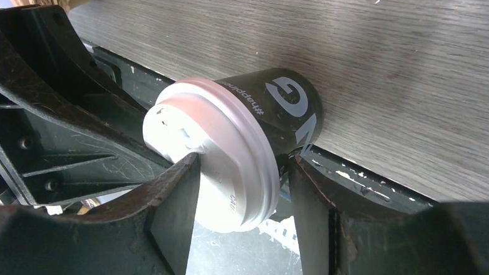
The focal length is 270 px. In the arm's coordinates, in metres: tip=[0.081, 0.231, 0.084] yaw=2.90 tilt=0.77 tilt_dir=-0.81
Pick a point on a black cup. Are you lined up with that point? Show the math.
Black cup: at (275, 93)
Going straight down, the gripper lands at: (244, 160)
Error right in the picture: about -0.008 m (measured in the arm's xy plane; from this camera angle, the point appears right of the landing spot)
Error up in the picture: about 0.027 m
Picture right, in the arm's axes = (cos(yaw), sin(yaw)) = (cos(2.90), sin(2.90)) = (-0.971, 0.239)
Picture up, in the arm's axes = (-sin(yaw), cos(yaw)) = (-0.239, -0.971)
Move = error right * picture right + error up * picture up = -0.008 * (-0.971, 0.239) + 0.027 * (-0.239, -0.971) = (0.001, -0.028) m
Goal = tip + move = (0.081, 0.231) + (0.001, -0.028) = (0.082, 0.203) m
Length of the move = sqrt(0.001^2 + (-0.028)^2) = 0.028 m
Lined up (within 0.02 m)? 0.028 >= 0.02, so no
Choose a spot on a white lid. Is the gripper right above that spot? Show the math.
White lid: at (200, 121)
Going straight down, the gripper lands at: (244, 160)
Error right in the picture: about -0.011 m
Error up in the picture: about 0.028 m
Picture right, in the arm's axes = (cos(yaw), sin(yaw)) = (cos(2.90), sin(2.90)) = (-0.971, 0.239)
Picture up, in the arm's axes = (-sin(yaw), cos(yaw)) = (-0.239, -0.971)
Move = error right * picture right + error up * picture up = -0.011 * (-0.971, 0.239) + 0.028 * (-0.239, -0.971) = (0.004, -0.030) m
Goal = tip + move = (0.081, 0.231) + (0.004, -0.030) = (0.085, 0.201) m
Length of the move = sqrt(0.004^2 + (-0.030)^2) = 0.030 m
Lined up (within 0.02 m)? 0.030 >= 0.02, so no
